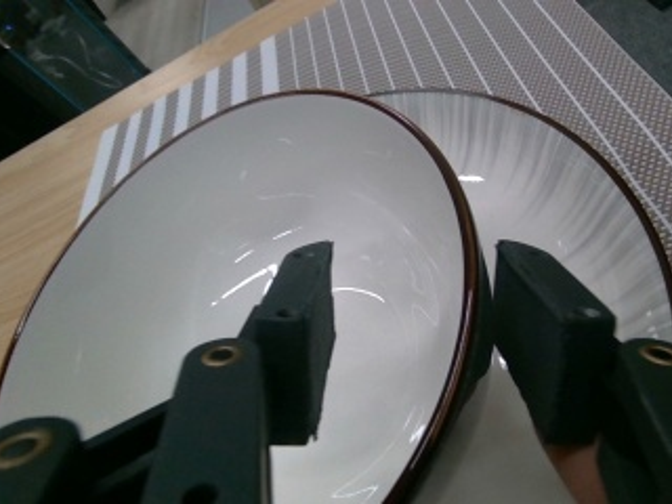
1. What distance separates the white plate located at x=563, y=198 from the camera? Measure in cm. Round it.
13
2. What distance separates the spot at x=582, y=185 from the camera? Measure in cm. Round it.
12
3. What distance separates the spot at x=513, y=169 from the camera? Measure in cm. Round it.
14
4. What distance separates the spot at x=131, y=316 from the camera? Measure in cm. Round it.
14
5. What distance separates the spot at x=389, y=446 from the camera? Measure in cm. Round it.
13
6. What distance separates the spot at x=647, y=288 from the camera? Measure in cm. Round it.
10
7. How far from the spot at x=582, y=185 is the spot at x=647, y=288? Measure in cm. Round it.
4
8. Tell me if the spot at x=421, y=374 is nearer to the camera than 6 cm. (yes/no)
no
